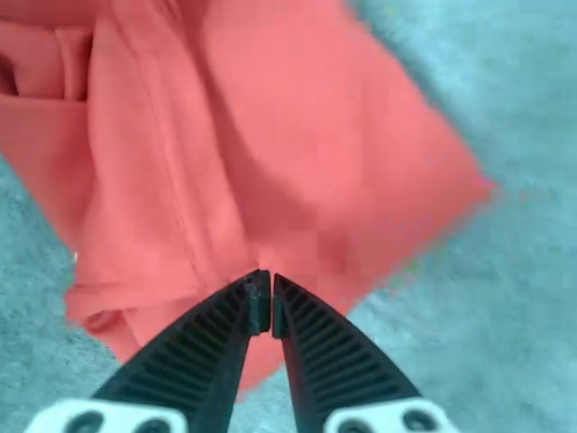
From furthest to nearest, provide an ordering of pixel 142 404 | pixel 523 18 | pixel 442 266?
pixel 442 266, pixel 523 18, pixel 142 404

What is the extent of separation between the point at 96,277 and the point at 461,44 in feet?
0.529

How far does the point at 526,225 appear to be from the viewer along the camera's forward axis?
173 mm

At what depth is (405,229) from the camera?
0.562 ft

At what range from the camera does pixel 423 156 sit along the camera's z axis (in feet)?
0.530

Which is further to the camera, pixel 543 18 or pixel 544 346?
pixel 544 346

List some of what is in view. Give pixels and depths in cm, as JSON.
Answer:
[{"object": "red shirt", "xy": [225, 134], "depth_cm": 15.1}]

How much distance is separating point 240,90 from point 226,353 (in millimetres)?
92

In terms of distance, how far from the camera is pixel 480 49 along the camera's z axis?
150mm

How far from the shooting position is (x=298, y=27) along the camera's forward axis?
0.145 m

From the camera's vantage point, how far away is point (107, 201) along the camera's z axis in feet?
0.481

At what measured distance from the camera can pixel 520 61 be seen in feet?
0.499

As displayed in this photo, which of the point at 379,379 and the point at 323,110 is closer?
the point at 379,379

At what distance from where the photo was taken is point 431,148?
16.1cm

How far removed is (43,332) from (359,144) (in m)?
0.160

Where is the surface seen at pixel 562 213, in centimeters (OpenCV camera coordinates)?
(11.1, -0.2, 17.2)

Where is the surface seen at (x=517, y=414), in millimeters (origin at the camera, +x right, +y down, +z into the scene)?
(112, 101, 207)

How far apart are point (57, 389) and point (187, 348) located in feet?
0.464
